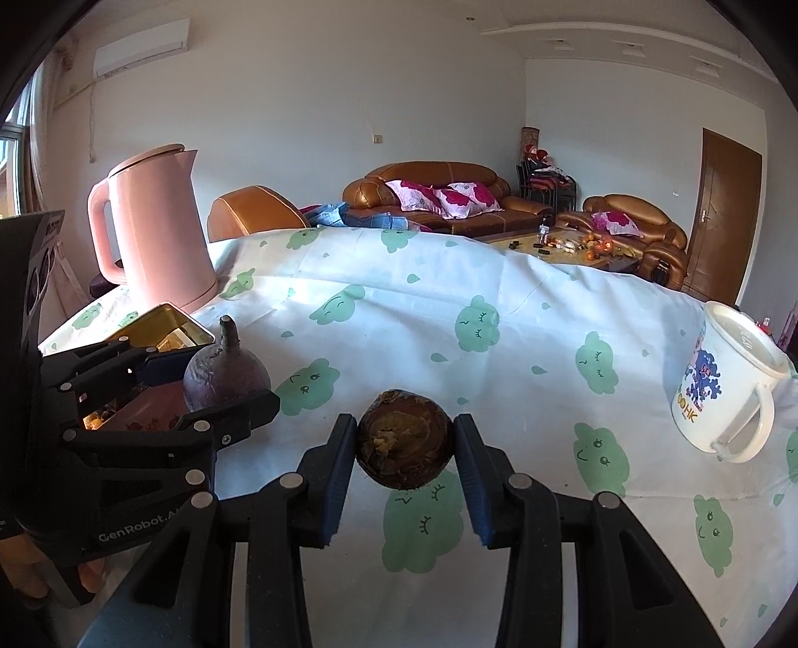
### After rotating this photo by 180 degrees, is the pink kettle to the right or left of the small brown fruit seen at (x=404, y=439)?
right

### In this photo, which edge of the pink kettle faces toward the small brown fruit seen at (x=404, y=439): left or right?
right

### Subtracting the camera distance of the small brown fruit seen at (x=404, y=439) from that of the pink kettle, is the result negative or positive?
positive

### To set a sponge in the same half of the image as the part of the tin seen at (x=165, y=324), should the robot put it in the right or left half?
left

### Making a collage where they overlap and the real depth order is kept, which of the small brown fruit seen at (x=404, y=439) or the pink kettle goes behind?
the pink kettle

